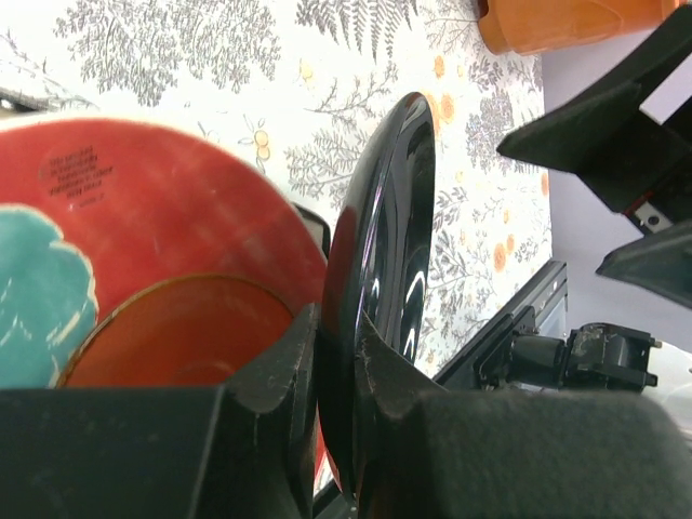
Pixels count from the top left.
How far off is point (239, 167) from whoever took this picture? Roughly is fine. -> about 0.18m
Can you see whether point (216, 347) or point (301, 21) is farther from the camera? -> point (301, 21)
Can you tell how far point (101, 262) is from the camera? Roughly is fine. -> about 0.16m
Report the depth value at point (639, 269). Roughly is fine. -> about 0.18m
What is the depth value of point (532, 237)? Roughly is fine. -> about 0.62m
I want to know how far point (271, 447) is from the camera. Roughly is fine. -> about 0.05m
